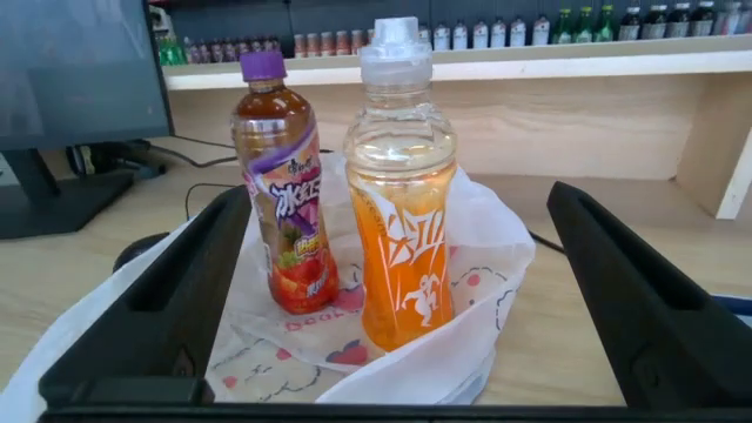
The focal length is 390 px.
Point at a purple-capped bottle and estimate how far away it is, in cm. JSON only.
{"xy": [275, 134], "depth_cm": 26.8}
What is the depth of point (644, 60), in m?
0.376
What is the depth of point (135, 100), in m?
0.517
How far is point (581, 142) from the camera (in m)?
0.523
